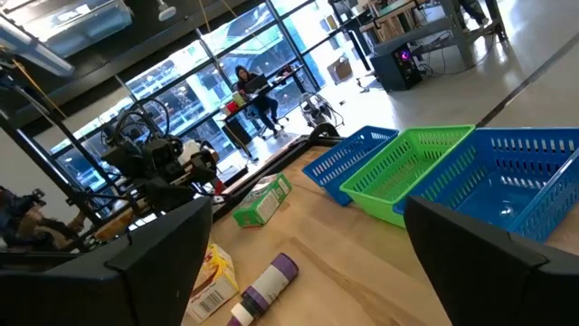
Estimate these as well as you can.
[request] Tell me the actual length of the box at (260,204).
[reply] around 135 mm
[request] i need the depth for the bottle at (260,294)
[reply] around 356 mm
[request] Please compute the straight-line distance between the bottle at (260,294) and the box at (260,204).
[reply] around 227 mm
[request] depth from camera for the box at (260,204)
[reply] around 567 mm
